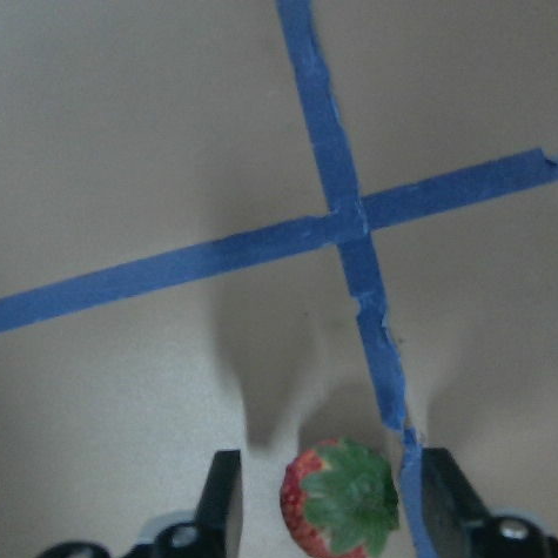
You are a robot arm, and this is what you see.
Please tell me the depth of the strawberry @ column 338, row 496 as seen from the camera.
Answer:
145 millimetres
